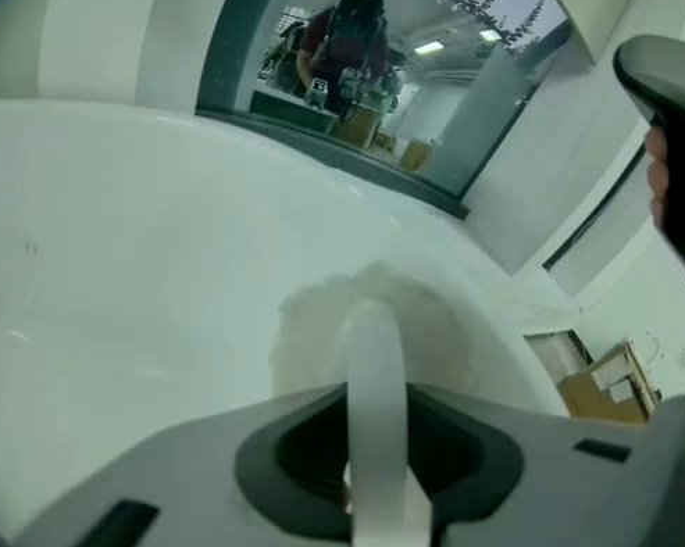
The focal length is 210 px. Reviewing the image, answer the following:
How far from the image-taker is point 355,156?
51.2cm

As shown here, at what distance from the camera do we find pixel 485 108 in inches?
22.43

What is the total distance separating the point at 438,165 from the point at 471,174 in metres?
0.189

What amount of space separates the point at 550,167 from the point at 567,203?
0.123 meters

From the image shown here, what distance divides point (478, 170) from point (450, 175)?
128 mm

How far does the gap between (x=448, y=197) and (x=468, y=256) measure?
27.1cm

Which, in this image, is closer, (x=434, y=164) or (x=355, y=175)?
(x=355, y=175)

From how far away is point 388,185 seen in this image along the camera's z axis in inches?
22.52

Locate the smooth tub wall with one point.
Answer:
(100,286)

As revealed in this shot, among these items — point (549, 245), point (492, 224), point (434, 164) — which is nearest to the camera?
point (549, 245)

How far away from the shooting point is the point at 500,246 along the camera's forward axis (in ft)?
1.707

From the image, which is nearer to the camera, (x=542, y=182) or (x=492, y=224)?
(x=542, y=182)

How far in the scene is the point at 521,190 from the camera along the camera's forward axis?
1.506 feet

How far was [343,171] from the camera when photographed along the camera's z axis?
1.741 ft

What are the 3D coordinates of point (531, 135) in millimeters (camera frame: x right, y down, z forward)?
(558, -442, 418)

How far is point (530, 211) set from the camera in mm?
435

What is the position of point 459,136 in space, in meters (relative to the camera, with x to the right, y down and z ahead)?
(0.456, -0.573, 0.688)

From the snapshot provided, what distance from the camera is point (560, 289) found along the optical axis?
0.815m
